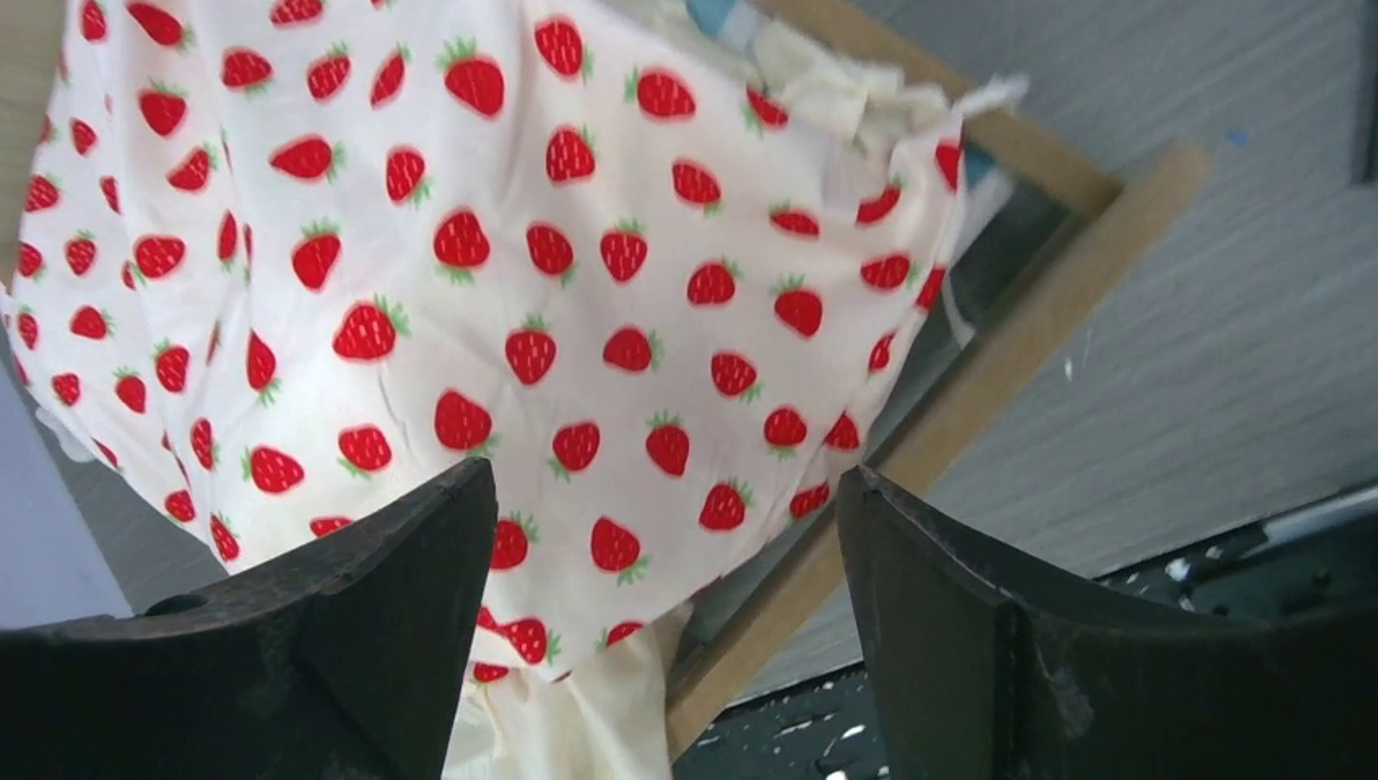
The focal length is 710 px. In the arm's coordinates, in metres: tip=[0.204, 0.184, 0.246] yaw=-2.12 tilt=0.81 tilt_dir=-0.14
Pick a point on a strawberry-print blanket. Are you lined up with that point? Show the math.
Strawberry-print blanket: pixel (428, 234)
Spot straight below the gripper: (785, 410)
Error right in the picture ≈ -0.087 m
Error up in the picture ≈ 0.057 m
Picture right, in the arm's axes = (cos(yaw), sin(yaw)) = (cos(-2.12), sin(-2.12)) = (-0.522, -0.853)
Picture up, in the arm's axes = (-sin(yaw), cos(yaw)) = (0.853, -0.522)
Move = error right × picture right + error up × picture up = -0.087 × (-0.522, -0.853) + 0.057 × (0.853, -0.522) = (0.094, 0.044) m
New position = tip + move = (0.204, 0.184) + (0.094, 0.044) = (0.298, 0.228) m
Length of the move = √(0.094² + 0.044²) = 0.104 m
Lined up (within 0.02 m)? 0.104 ≥ 0.02, so no
